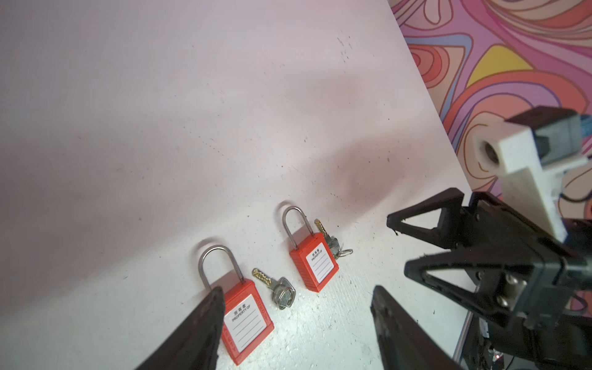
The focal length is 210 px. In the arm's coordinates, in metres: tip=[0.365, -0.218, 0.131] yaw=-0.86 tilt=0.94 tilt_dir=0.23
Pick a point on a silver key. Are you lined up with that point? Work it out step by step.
Silver key: pixel (284, 292)
Going straight down, the gripper lands at: (225, 281)
Offset right in the image ≈ 0.058 m
Offset up in the image ≈ -0.013 m
Image right, in the arm's axes = (cos(yaw), sin(yaw)) = (cos(-0.86), sin(-0.86)) = (0.652, -0.758)
Image up, in the arm's axes = (-sin(yaw), cos(yaw)) = (0.758, 0.652)
Move = offset right × image right + offset up × image up = 0.058 × (0.652, -0.758) + (-0.013) × (0.758, 0.652) = (0.028, -0.052) m
Goal = tip + move = (0.365, -0.218) + (0.028, -0.052) = (0.393, -0.270) m
Distance to move = √(0.028² + (-0.052)²) = 0.059 m
Lined up (within 0.02 m)? 0.059 ≥ 0.02, so no
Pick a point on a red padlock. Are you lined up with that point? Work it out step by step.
Red padlock: pixel (311, 255)
Going straight down, the gripper lands at: (225, 281)
Offset right in the image ≈ 0.082 m
Offset up in the image ≈ 0.020 m
Image right, in the arm's axes = (cos(yaw), sin(yaw)) = (cos(-0.86), sin(-0.86)) = (0.652, -0.758)
Image up, in the arm's axes = (-sin(yaw), cos(yaw)) = (0.758, 0.652)
Move = offset right × image right + offset up × image up = 0.082 × (0.652, -0.758) + 0.020 × (0.758, 0.652) = (0.069, -0.049) m
Goal = tip + move = (0.365, -0.218) + (0.069, -0.049) = (0.434, -0.267) m
Distance to move = √(0.069² + (-0.049)²) = 0.085 m
Lined up (within 0.02 m)? 0.085 ≥ 0.02, so no
